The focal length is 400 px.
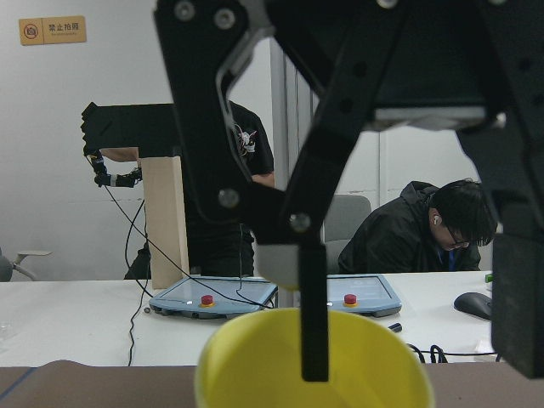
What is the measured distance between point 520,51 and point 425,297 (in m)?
1.03

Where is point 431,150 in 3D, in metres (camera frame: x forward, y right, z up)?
(2.383, 0.957, 0.339)

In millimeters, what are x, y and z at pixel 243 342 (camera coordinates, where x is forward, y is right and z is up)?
(186, -14, -64)

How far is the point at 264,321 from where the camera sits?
0.21 meters

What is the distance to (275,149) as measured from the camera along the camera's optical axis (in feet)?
1.64

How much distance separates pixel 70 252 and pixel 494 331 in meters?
2.79

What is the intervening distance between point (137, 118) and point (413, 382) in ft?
3.63

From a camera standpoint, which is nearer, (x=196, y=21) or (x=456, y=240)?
(x=196, y=21)

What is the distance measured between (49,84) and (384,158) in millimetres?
2062

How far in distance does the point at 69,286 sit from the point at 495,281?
135.6 cm

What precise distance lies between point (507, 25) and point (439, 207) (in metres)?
1.36

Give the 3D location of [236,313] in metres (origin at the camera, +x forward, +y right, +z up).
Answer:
(0.929, -0.084, -0.251)

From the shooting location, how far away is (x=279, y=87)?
490mm

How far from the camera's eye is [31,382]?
0.54 metres

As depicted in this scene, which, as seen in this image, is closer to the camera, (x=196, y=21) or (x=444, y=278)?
(x=196, y=21)

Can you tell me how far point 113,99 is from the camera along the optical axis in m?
2.37

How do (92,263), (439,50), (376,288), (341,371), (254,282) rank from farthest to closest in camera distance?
(92,263)
(254,282)
(376,288)
(341,371)
(439,50)

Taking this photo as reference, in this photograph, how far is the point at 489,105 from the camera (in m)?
0.12

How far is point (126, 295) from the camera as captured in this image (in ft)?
3.79

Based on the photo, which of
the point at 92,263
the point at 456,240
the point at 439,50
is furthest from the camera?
the point at 92,263

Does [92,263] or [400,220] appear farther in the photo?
[92,263]

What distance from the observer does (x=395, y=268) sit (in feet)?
4.71

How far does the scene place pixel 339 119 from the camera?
0.12m
